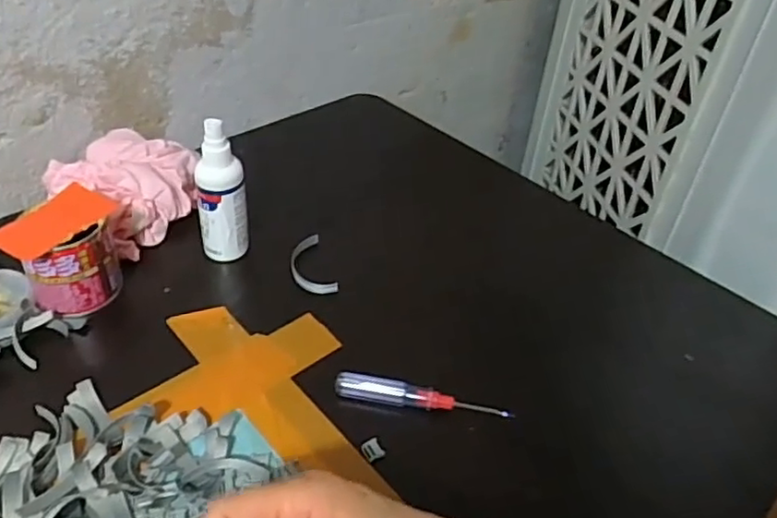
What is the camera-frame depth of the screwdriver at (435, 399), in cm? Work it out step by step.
Opposite edges: (334, 384), (512, 414)
Physical size parallel to the image plane ~ 12.6 cm
Size in the image = sqrt((512 - 334)**2 + (414 - 384)**2) = 181 px
Focal length ~ 610 px
Depth = focal length * physical size / size in the image = 610 * 12.6 / 181 = 42.5 cm
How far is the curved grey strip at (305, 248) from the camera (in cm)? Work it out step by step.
Opposite edges: (308, 236), (331, 294)
Physical size parallel to the image plane ~ 5.5 cm
Size in the image = sqrt((331 - 308)**2 + (294 - 236)**2) = 62 px
Depth = focal length * physical size / size in the image = 610 * 5.5 / 62 = 54.1 cm
